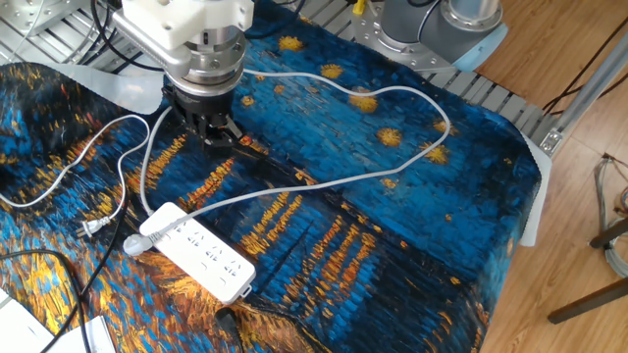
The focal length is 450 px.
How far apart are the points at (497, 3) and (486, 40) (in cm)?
7.3
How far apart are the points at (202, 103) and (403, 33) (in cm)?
59.3
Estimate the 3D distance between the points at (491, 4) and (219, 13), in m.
0.560
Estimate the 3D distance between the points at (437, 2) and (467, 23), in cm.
9.6
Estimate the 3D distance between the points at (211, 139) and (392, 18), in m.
0.538
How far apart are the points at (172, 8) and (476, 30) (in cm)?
61.0
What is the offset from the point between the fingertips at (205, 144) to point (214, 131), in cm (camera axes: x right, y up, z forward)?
2.3, 1.4, -4.8
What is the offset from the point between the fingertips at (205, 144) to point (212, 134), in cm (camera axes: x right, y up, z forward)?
2.2, 1.0, -5.1
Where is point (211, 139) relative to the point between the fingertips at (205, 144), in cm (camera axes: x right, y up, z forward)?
2.1, 0.3, -5.4
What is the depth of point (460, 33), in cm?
84.4
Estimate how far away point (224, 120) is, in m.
0.565
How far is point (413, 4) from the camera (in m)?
0.904
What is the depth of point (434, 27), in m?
0.894
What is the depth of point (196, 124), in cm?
61.2
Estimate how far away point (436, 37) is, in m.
0.899
